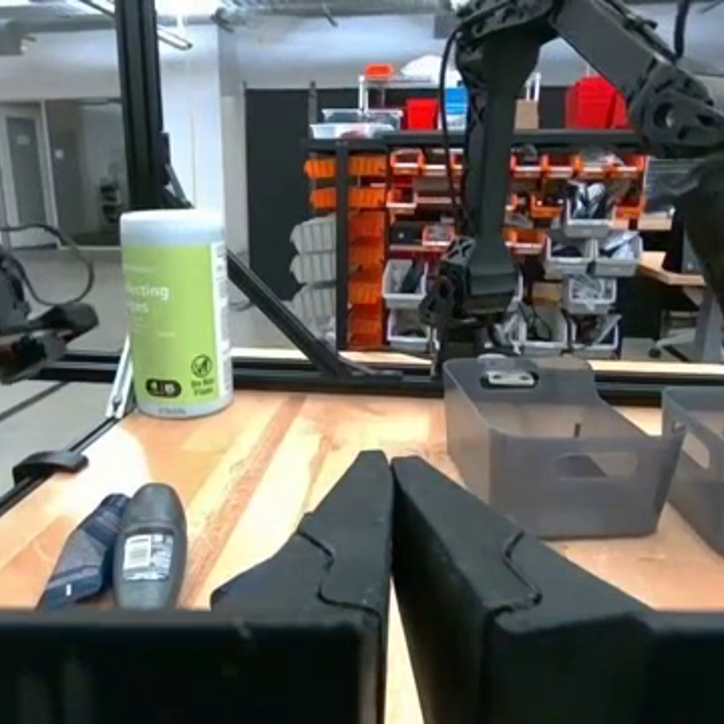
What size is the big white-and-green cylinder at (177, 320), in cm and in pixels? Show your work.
True span ≈ 21.0 cm
Edge pixels: (171, 209), (183, 416)
Span in pixels = sqrt((183 - 171)^2 + (416 - 209)^2) = 207 px
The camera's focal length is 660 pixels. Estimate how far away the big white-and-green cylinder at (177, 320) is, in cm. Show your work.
Depth = focal length * true span / span in pixels = 660 * 21.0 / 207 = 67.0 cm
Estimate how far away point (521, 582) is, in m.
0.063
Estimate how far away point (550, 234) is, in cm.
223.9
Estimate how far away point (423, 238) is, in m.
2.351
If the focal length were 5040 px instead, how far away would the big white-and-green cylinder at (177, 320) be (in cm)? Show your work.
Depth = focal length * true span / span in pixels = 5040 * 21.0 / 207 = 511.3 cm
